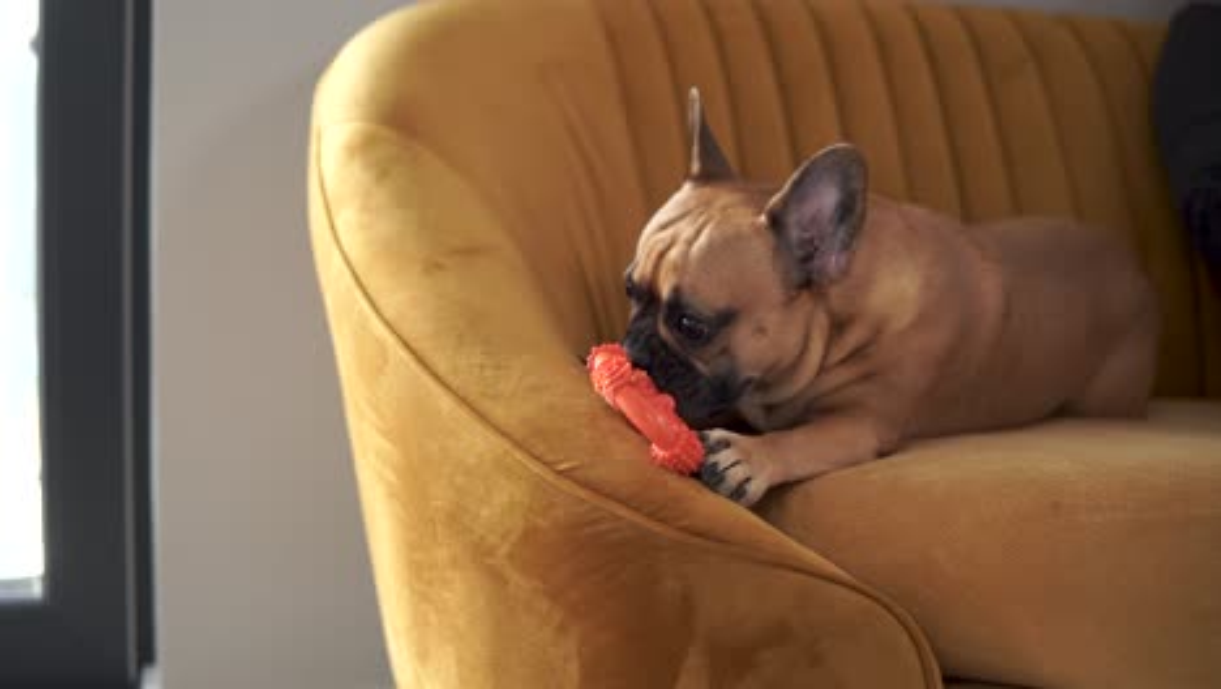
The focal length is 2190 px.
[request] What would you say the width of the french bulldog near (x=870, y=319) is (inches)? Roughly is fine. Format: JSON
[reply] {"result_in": 9}
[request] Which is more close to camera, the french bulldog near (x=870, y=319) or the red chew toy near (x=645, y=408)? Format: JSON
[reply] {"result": "red chew toy"}
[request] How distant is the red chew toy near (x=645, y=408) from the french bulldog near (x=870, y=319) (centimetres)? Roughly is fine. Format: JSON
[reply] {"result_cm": 28}
